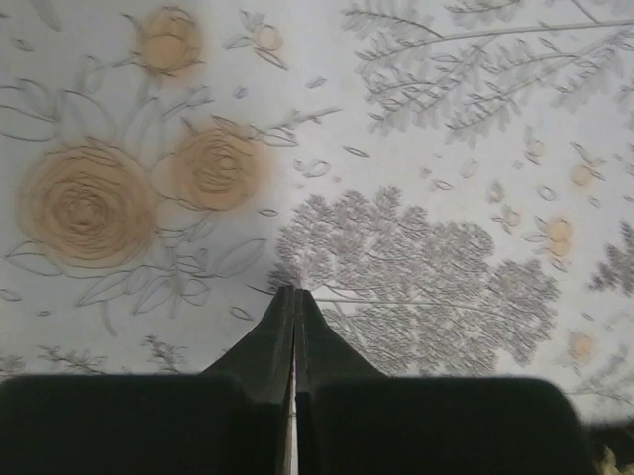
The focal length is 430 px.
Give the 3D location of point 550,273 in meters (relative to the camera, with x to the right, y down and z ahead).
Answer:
(0.100, 0.015, 0.184)

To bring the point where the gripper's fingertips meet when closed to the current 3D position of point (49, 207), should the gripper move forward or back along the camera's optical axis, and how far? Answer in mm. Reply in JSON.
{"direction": "back", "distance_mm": 24}

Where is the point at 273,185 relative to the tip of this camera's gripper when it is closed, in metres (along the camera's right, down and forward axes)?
(-0.007, -0.038, -0.007)

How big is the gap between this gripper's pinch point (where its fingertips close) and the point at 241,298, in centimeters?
2.0

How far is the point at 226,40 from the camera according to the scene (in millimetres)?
128

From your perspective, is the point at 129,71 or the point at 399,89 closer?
the point at 129,71

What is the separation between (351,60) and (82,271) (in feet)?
0.360

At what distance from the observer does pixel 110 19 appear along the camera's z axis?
0.389 feet

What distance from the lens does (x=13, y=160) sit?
119mm

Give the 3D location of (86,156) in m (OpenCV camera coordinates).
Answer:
(-0.069, -0.024, 0.125)

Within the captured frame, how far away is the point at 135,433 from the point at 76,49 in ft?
0.405

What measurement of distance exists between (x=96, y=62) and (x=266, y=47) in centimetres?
5.0

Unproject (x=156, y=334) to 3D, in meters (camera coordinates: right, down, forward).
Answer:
(-0.055, 0.033, 0.142)

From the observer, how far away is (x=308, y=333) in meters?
0.099

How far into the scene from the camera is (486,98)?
0.157 meters

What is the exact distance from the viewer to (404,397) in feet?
0.107

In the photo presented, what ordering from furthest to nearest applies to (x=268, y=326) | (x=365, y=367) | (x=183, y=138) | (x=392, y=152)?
1. (x=392, y=152)
2. (x=183, y=138)
3. (x=268, y=326)
4. (x=365, y=367)

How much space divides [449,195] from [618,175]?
0.265ft

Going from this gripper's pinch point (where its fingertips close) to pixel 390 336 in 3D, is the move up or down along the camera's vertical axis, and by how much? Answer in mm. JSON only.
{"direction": "down", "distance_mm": 19}

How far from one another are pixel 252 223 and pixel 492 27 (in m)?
0.109

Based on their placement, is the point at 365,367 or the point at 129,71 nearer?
the point at 365,367

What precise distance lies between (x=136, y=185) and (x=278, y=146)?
47mm

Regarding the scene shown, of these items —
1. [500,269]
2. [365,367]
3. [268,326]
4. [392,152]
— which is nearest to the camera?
[365,367]

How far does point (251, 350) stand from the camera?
0.289 ft

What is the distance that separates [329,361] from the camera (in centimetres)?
8.3

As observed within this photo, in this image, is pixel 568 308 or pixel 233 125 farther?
pixel 568 308

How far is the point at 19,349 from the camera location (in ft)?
0.430
